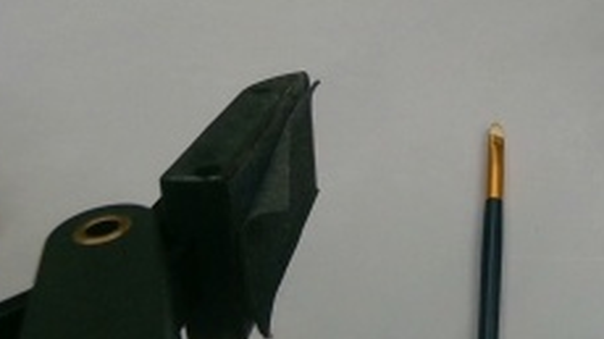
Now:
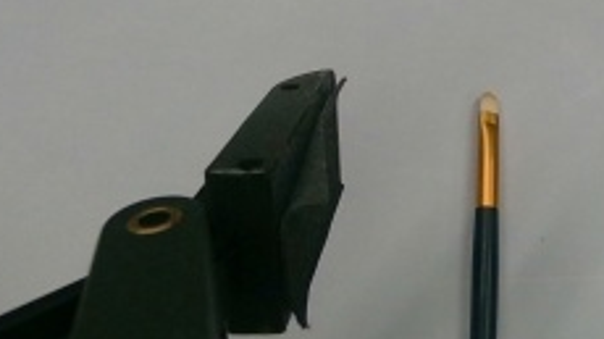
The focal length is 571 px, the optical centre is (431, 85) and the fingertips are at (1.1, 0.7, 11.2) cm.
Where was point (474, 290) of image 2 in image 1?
[482, 283]
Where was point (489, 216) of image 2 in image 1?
[495, 211]
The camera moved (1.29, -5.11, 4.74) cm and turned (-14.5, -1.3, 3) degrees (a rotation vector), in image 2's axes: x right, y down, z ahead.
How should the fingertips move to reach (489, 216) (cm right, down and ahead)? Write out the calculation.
Match in image 1: (495, 211)
Lens distortion: small
Without the rotation = (495, 211) rotated by (14.5, 1.3, -3) degrees = (509, 61)
Parallax in y = 61 - 216 = -155 px
Pixels from centre = 61 - 85 = -24 px
Depth = (focal length * move down - pixels from centre * move ahead) / parallax = (571 * (-5.11) - (-24) * 4.74) / (-155) = (-2917.81 - (-113.76)) / (-155) = -2804.05 / (-155) = 18.1 cm
Right of the camera = (x - centre x) * depth / focal length = (489 - 431) * 18.1 / 571 = 1.8 cm
Down from the camera = (y - centre y) * depth / focal length = (216 - 85) * 18.1 / 571 = 4.2 cm
Offset = (right, down, depth) - fingertips = (1.8, 4.2, 18.1) - (1.1, 0.7, 11.2) = (0.7, 3.5, 6.9) cm
Is that point where the fingertips would close? no
